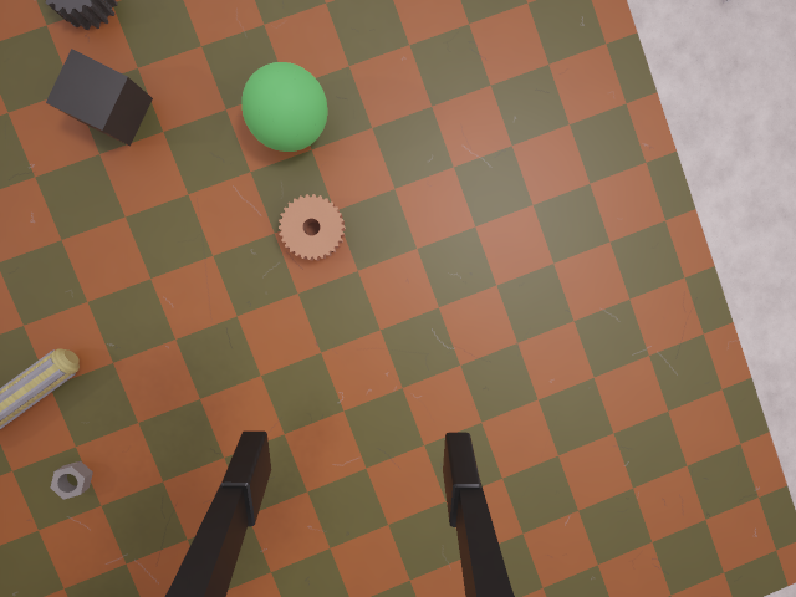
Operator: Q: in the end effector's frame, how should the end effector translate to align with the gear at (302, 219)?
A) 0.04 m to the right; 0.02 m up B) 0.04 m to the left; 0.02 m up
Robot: B
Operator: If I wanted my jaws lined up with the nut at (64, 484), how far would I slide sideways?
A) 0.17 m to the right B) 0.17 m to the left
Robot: B
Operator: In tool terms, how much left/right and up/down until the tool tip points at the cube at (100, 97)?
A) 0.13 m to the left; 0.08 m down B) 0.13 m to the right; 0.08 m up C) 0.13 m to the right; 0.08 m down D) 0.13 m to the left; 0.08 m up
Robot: D
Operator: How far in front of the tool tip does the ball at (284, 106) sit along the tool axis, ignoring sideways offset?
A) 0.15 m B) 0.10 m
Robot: A
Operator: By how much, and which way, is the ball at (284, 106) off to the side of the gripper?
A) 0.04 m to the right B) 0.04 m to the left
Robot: B
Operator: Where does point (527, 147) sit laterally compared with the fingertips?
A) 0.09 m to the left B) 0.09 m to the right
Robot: B
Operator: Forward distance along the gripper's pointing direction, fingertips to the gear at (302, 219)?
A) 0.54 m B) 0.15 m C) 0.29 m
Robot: B
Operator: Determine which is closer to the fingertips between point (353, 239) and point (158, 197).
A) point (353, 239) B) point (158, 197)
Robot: A
